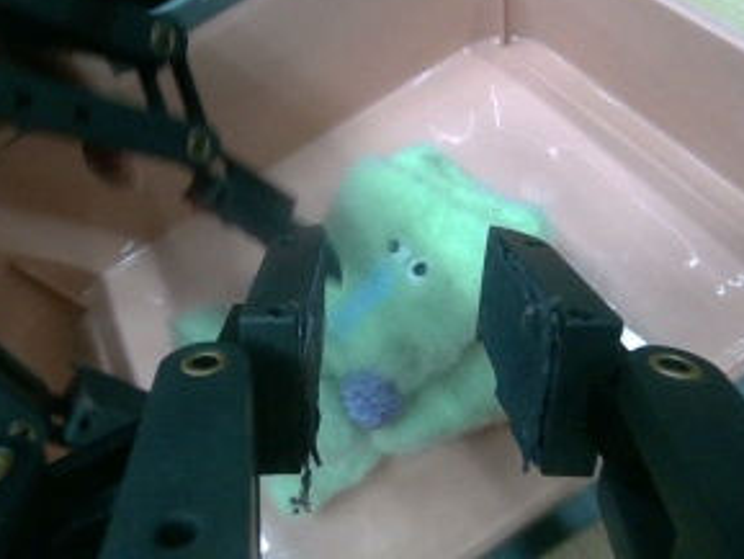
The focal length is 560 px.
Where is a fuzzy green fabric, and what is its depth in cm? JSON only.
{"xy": [405, 377], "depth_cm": 15.2}
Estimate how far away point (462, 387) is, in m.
0.15
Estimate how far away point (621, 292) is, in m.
0.19
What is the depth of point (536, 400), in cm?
7.8
